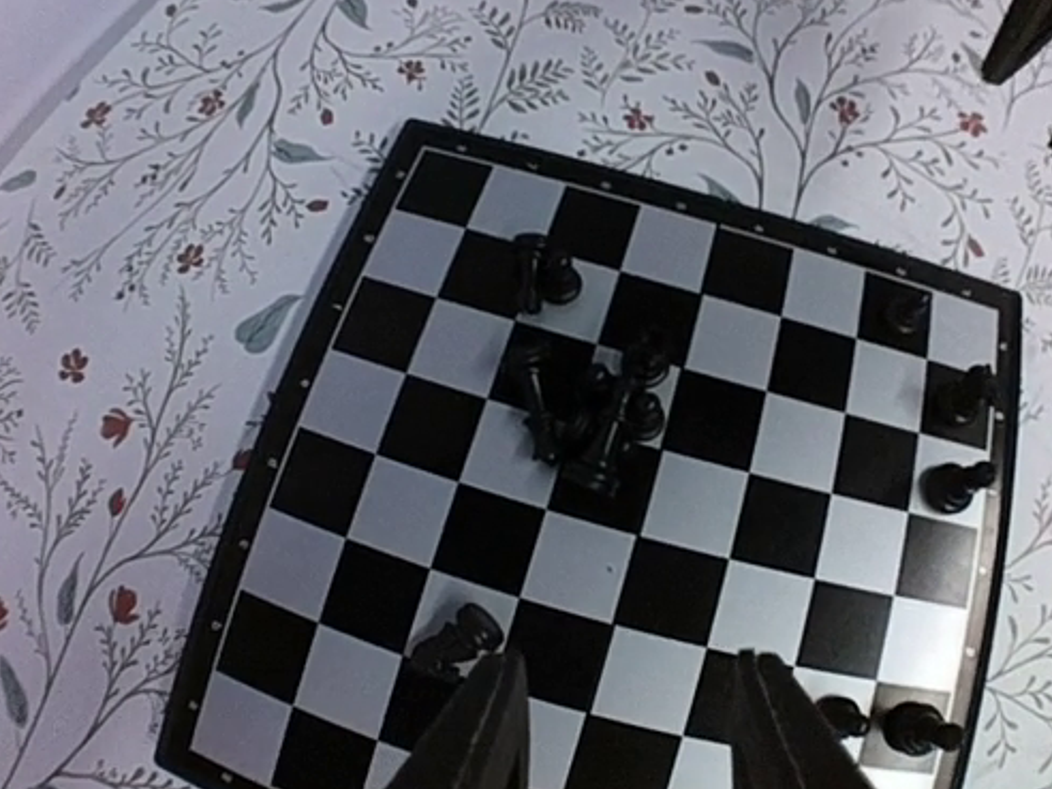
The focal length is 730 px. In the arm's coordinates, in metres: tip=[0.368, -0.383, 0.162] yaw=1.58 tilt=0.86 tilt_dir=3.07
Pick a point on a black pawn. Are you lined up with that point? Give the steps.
Black pawn: pixel (950, 486)
Where the gripper would land, going straight down: (595, 647)
Error right in the image: about 0.129 m
Error up in the image: about 0.051 m
Image right, in the arm's axes = (cos(yaw), sin(yaw)) = (cos(1.58), sin(1.58)) = (-0.009, 1.000)
Image up, in the arm's axes = (-sin(yaw), cos(yaw)) = (-1.000, -0.009)
Move = error right * image right + error up * image up = 0.129 * (-0.009, 1.000) + 0.051 * (-1.000, -0.009) = (-0.052, 0.129) m
Target = tip + move = (0.368, -0.383) + (-0.052, 0.129) = (0.316, -0.254) m
Distance to move = sqrt((-0.052)^2 + 0.129^2) = 0.139 m
Lined up (within 0.02 m)? 0.139 >= 0.02, so no
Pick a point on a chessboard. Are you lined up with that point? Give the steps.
Chessboard: pixel (802, 497)
Where the gripper would land, going straight down: (595, 647)
Error right in the image: about 0.073 m
Error up in the image: about 0.050 m
Image right, in the arm's axes = (cos(yaw), sin(yaw)) = (cos(1.58), sin(1.58)) = (-0.009, 1.000)
Image up, in the arm's axes = (-sin(yaw), cos(yaw)) = (-1.000, -0.009)
Move = error right * image right + error up * image up = 0.073 * (-0.009, 1.000) + 0.050 * (-1.000, -0.009) = (-0.051, 0.073) m
Target = tip + move = (0.368, -0.383) + (-0.051, 0.073) = (0.317, -0.310) m
Distance to move = sqrt((-0.051)^2 + 0.073^2) = 0.089 m
Lined up (within 0.02 m)? 0.089 >= 0.02, so no
